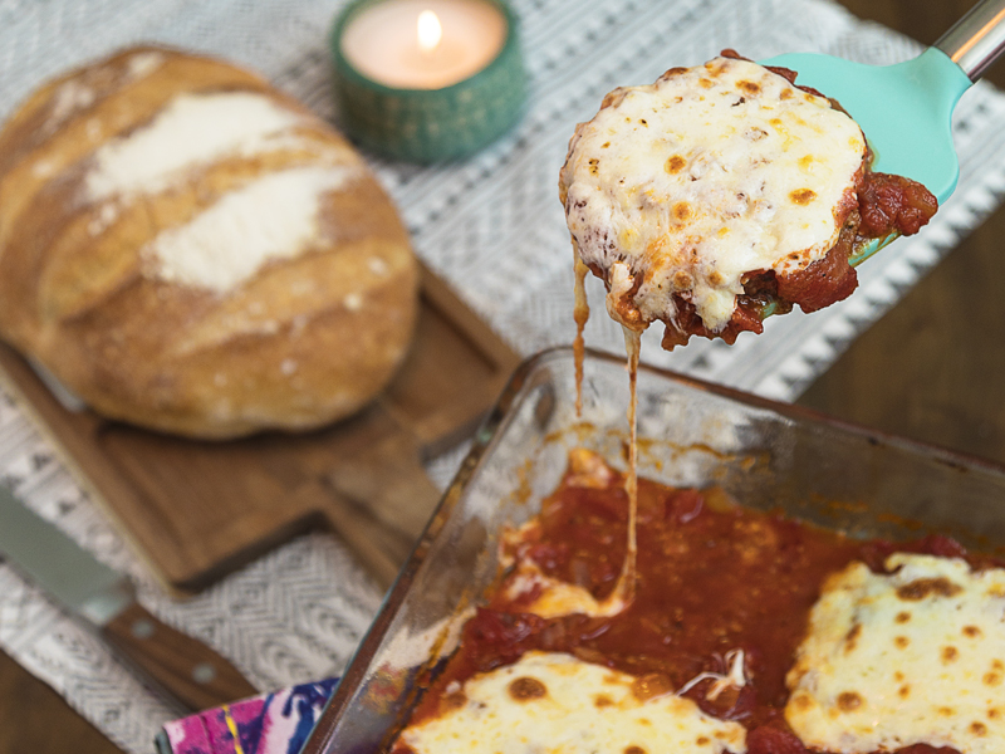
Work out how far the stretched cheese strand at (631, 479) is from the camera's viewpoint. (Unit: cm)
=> 64.4
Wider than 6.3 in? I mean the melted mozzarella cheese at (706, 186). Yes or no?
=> no
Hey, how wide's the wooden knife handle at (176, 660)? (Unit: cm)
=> 2.5
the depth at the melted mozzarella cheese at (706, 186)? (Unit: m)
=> 0.558
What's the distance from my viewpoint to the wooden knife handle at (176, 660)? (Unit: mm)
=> 707
